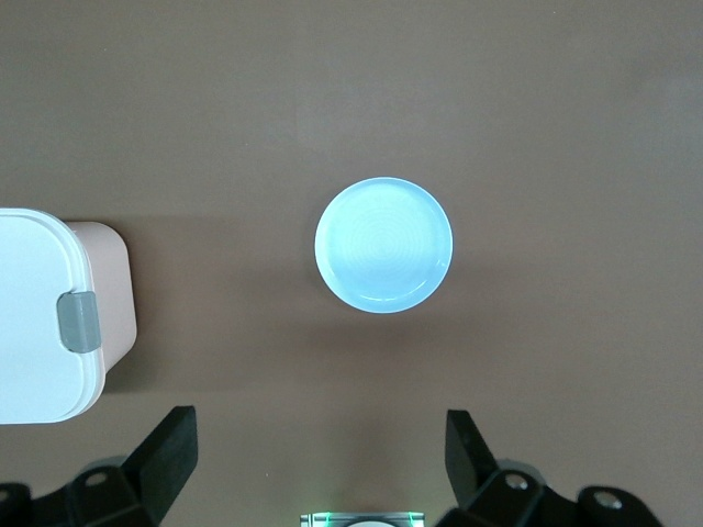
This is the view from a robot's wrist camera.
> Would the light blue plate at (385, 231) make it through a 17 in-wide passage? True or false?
true
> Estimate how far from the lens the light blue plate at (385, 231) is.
23 in
